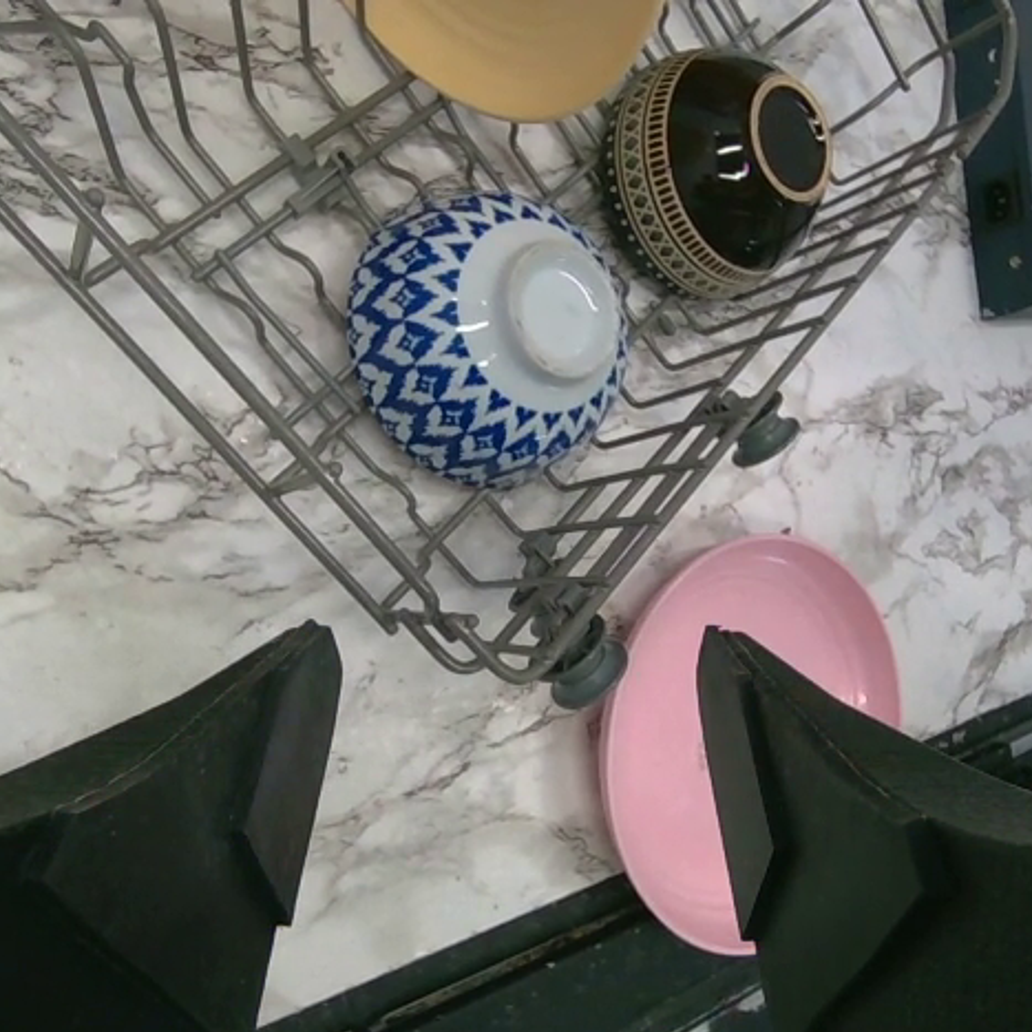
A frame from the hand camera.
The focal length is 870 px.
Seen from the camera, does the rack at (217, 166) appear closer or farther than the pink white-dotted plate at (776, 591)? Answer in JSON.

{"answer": "closer"}

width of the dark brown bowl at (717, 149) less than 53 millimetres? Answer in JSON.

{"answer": false}

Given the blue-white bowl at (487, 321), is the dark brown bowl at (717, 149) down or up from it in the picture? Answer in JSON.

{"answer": "up"}

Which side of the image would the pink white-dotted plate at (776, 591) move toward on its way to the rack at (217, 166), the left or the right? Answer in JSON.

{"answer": "left"}

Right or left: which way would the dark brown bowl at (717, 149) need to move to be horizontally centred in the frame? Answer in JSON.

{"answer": "left"}

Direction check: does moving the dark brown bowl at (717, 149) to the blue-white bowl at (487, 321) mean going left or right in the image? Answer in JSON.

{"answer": "left"}

